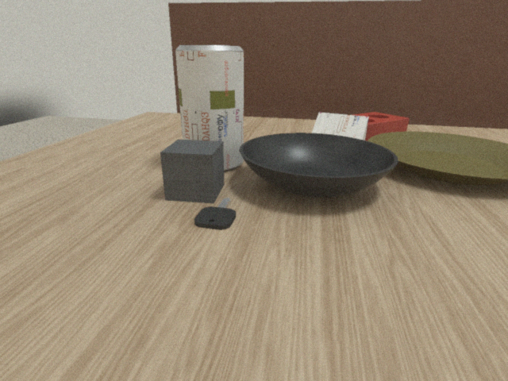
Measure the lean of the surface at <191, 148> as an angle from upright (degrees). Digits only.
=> 90
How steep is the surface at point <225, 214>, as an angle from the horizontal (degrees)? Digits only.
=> 0
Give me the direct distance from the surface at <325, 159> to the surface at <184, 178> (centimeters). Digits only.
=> 16.3
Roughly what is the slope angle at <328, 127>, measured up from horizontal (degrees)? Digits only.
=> 41
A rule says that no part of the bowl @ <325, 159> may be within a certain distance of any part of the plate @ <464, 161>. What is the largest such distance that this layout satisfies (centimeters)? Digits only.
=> 1.6
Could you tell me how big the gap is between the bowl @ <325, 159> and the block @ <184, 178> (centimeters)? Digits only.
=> 1.4
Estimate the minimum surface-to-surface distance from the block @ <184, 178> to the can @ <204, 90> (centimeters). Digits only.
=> 2.4
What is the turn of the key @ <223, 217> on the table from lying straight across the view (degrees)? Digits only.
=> 77
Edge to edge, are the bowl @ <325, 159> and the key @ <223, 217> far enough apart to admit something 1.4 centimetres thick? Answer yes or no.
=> yes
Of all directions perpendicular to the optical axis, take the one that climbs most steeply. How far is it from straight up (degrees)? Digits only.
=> 23
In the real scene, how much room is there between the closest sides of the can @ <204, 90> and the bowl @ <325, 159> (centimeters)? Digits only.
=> 1.0
